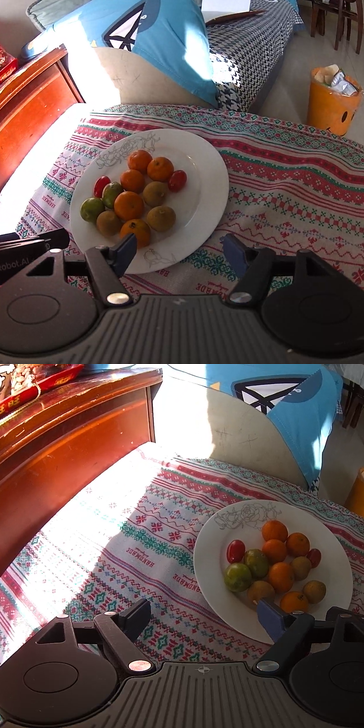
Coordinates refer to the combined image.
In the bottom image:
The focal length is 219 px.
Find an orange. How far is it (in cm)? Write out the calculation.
Position in the image: (281, 577)
Edges: (277, 562), (283, 593)
Span in the image = √((283 − 277)² + (593 − 562)²) = 32 px
True span ≈ 3.3 cm
Depth = focal length × true span / span in the image = 219 × 3.3 / 32 = 22.6 cm
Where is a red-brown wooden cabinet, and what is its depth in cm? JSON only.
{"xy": [42, 464], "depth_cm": 21.6}
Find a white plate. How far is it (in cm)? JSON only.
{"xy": [335, 552], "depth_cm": 25.8}
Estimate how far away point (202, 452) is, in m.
0.386
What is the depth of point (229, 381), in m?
0.260
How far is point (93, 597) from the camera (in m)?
0.216
